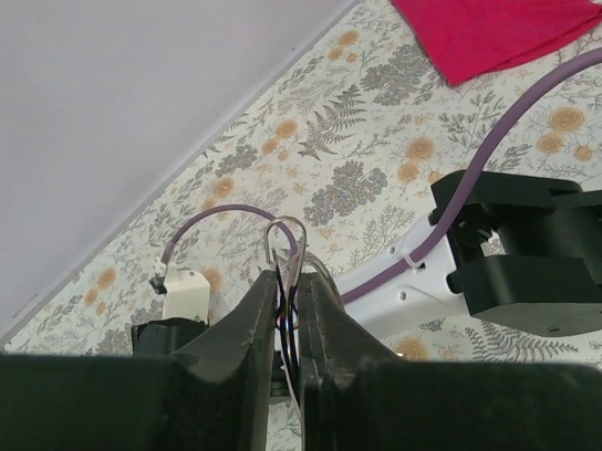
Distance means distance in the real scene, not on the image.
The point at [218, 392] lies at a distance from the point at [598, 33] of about 73.8 centimetres.
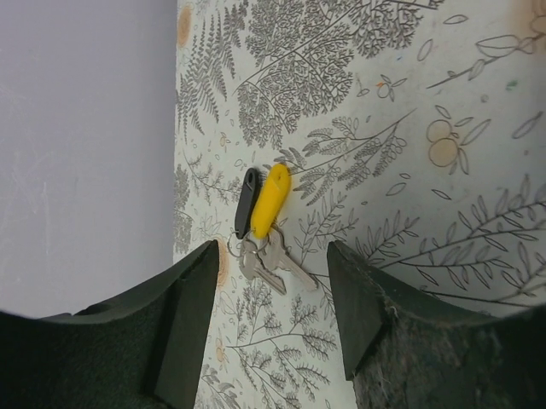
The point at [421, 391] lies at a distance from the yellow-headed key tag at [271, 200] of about 13.6 centimetres.
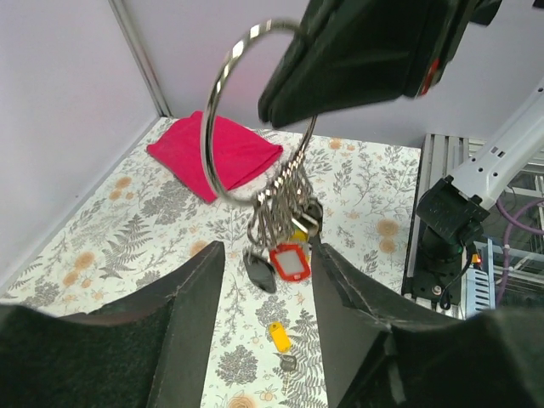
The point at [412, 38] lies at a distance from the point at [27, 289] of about 75.3 centimetres.
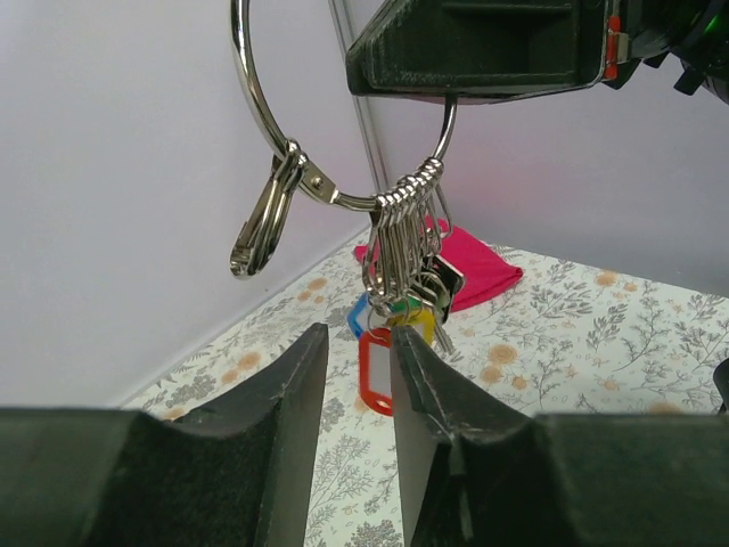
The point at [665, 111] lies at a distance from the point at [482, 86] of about 59.4 centimetres.
